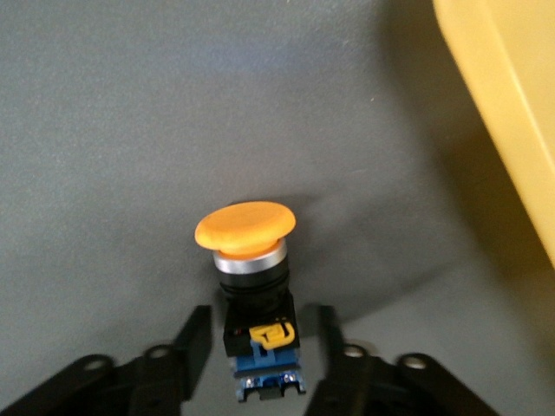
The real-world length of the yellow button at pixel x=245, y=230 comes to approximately 3.9 cm.
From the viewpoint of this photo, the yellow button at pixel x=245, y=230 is 12.3 cm away.
